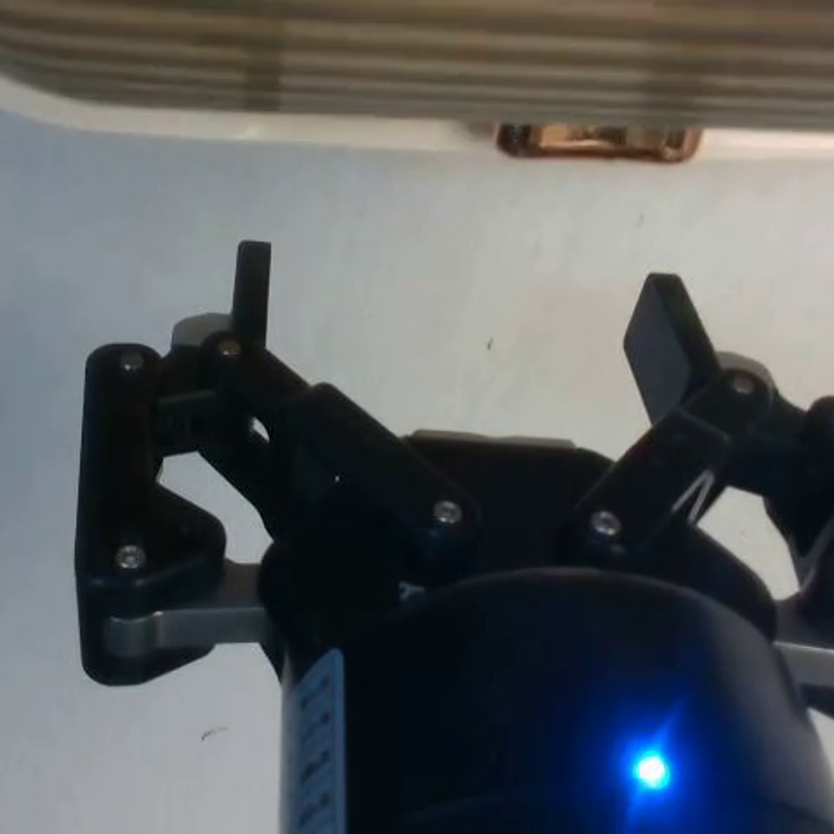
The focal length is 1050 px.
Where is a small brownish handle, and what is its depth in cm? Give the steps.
Pixel: (596, 139)
Opposite edges: (495, 140), (697, 146)
Size in the image = √((697 − 495)² + (146 − 140)²) = 202 px
True size ≈ 7.1 cm
Distance = focal length × true size ÷ size in the image = 1050 × 7.1 ÷ 202 = 36.9 cm
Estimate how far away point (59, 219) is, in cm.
39.7
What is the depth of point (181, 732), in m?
0.534
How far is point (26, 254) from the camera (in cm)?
40.4
